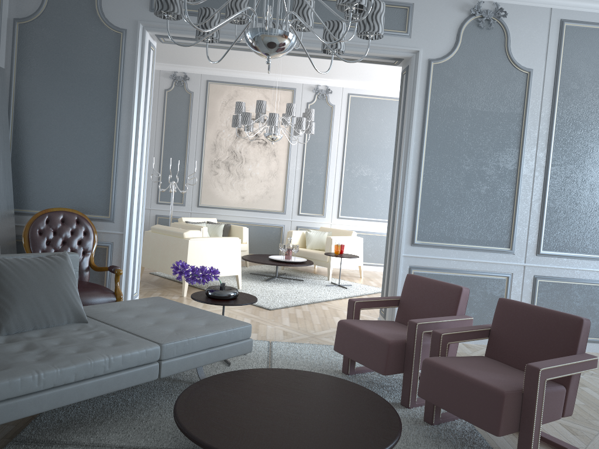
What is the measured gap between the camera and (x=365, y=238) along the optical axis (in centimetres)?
770

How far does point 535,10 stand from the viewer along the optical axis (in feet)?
13.1

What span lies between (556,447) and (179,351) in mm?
1783

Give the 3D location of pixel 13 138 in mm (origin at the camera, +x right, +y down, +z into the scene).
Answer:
(-2125, -570, 3858)

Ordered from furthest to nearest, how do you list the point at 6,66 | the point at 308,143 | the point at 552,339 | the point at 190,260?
the point at 308,143, the point at 190,260, the point at 6,66, the point at 552,339

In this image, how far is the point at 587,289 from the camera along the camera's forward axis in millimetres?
4126

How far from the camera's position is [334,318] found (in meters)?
4.56

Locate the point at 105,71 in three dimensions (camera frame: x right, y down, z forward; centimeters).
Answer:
(-145, -108, 387)

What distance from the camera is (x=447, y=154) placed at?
4.02 metres

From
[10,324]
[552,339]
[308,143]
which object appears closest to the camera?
[10,324]

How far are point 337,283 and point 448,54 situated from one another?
3190 millimetres

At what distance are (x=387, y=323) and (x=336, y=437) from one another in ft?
4.42

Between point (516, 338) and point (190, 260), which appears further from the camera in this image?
point (190, 260)

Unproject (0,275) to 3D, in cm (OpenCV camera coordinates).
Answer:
(-130, 26, 226)

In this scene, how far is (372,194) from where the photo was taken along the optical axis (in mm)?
7676

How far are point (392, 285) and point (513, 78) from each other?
1852mm

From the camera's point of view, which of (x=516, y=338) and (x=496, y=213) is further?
(x=496, y=213)

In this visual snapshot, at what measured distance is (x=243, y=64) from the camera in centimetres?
700

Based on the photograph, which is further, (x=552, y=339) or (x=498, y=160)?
(x=498, y=160)

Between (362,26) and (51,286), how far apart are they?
5.98 feet

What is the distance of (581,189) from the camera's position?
4082mm

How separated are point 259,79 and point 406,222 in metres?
4.27

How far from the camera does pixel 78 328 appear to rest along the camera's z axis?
95.0 inches
